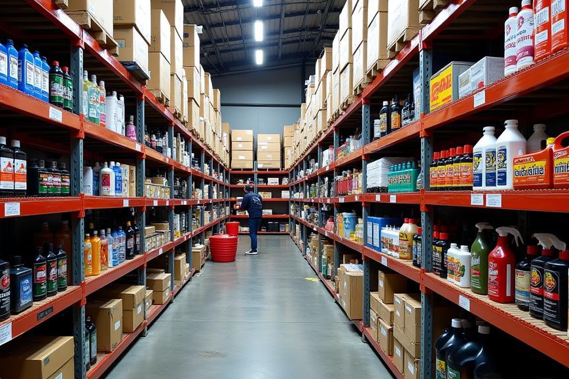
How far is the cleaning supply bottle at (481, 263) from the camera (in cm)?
199.7
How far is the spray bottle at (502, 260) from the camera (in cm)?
183.1
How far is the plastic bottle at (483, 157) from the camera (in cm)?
188.5
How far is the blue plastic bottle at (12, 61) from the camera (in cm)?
199.6
